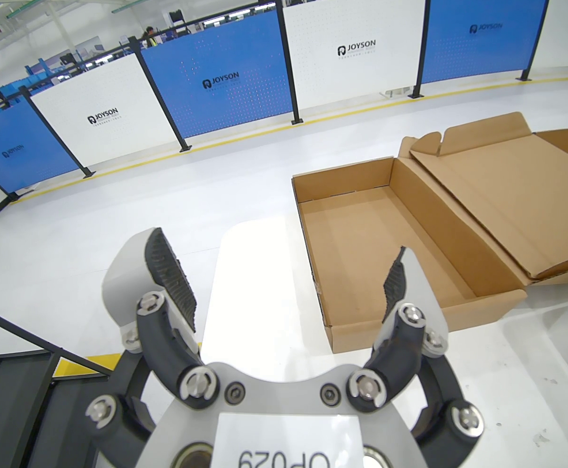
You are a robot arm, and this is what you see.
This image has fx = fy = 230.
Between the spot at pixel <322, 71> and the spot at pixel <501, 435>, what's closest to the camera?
the spot at pixel <501, 435>
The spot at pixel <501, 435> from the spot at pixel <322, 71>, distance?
2.98 m
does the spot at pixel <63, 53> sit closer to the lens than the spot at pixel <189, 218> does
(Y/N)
N
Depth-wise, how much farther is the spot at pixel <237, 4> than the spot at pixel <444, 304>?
2.55 m
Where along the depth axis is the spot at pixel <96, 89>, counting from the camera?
2.35 m
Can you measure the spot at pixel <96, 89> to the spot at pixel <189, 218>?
2.11 m
